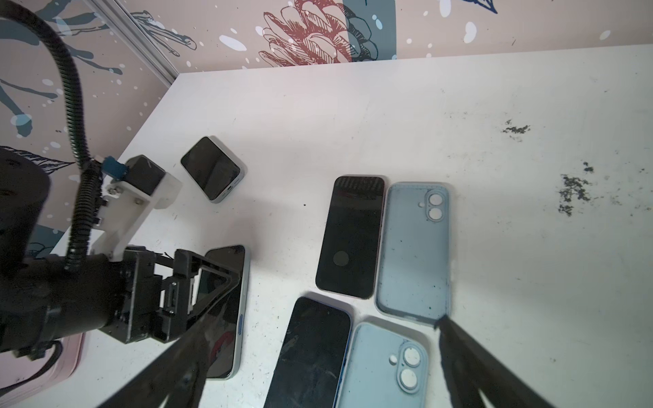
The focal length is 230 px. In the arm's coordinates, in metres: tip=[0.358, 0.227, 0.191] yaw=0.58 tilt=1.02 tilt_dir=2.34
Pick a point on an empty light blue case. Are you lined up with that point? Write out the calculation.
Empty light blue case: pixel (385, 367)
Spot straight below the gripper: (376, 340)
Error right in the image: about 0.007 m
Error up in the image: about -0.022 m
Image right, in the arm's axes = (cos(yaw), sin(yaw)) = (cos(0.58), sin(0.58)) = (0.836, 0.548)
Image up, in the arm's axes = (-sin(yaw), cos(yaw)) = (-0.548, 0.836)
Move = error right * image right + error up * image up = 0.007 * (0.836, 0.548) + (-0.022) * (-0.548, 0.836) = (0.018, -0.015) m
New position = tip + move = (0.358, 0.227) + (0.018, -0.015) = (0.376, 0.212) m
Length of the move = sqrt(0.018^2 + (-0.015)^2) = 0.023 m
Lined up (within 0.02 m)? 0.023 >= 0.02, so no
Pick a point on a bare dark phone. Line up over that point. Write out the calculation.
Bare dark phone: pixel (311, 353)
Spot straight below the gripper: (376, 340)
Error right in the image: about -0.069 m
Error up in the image: about -0.011 m
Image right, in the arm's axes = (cos(yaw), sin(yaw)) = (cos(0.58), sin(0.58)) = (0.836, 0.548)
Image up, in the arm's axes = (-sin(yaw), cos(yaw)) = (-0.548, 0.836)
Move = error right * image right + error up * image up = -0.069 * (0.836, 0.548) + (-0.011) * (-0.548, 0.836) = (-0.052, -0.047) m
New position = tip + move = (0.358, 0.227) + (-0.052, -0.047) = (0.306, 0.180) m
Length of the move = sqrt((-0.052)^2 + (-0.047)^2) = 0.070 m
Lined up before moving (within 0.02 m)? 0.070 >= 0.02, so no
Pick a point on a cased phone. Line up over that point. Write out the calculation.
Cased phone: pixel (211, 169)
Spot straight below the gripper: (376, 340)
Error right in the image: about -0.266 m
Error up in the image: about 0.252 m
Image right, in the arm's axes = (cos(yaw), sin(yaw)) = (cos(0.58), sin(0.58)) = (0.836, 0.548)
Image up, in the arm's axes = (-sin(yaw), cos(yaw)) = (-0.548, 0.836)
Move = error right * image right + error up * image up = -0.266 * (0.836, 0.548) + 0.252 * (-0.548, 0.836) = (-0.360, 0.065) m
New position = tip + move = (0.358, 0.227) + (-0.360, 0.065) = (-0.002, 0.292) m
Length of the move = sqrt((-0.360)^2 + 0.065^2) = 0.366 m
Lined up before moving (within 0.02 m)? 0.366 >= 0.02, so no
